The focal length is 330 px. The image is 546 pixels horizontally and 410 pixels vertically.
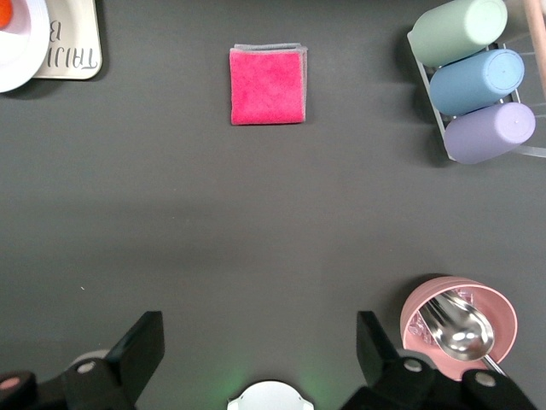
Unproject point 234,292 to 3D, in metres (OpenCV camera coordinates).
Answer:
(-0.081, 0.168, 0.643)

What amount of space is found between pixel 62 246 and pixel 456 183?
2.403 feet

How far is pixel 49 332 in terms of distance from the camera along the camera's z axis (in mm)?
667

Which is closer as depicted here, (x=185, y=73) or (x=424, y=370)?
(x=424, y=370)

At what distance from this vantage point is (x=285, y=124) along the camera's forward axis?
1.821 ft

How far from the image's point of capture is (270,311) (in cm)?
65.4

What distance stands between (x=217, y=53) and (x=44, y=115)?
31.2cm

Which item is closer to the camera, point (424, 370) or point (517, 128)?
point (424, 370)

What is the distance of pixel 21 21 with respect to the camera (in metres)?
0.510

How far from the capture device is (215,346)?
676 mm

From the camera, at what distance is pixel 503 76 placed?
389 mm

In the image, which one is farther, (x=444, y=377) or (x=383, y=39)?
(x=383, y=39)

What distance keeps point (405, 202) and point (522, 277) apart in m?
0.285

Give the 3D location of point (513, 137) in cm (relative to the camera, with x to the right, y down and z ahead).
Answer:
(29.4, -8.6, 40.5)

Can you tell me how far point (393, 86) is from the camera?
53.8 cm

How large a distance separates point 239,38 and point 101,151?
0.303m

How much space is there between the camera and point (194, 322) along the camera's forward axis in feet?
2.170

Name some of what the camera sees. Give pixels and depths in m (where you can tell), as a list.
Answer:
- plate [17,47]: 0.521 m
- orange [4,11]
